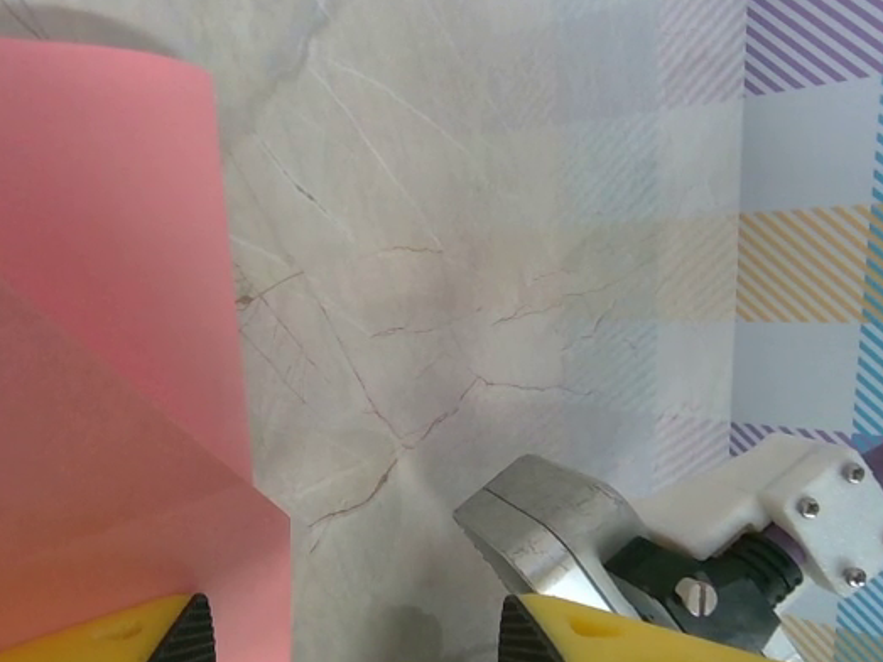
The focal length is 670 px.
Getting the TCP in line with the paper at pixel (22, 309) takes 4 cm to the left and 5 cm up.
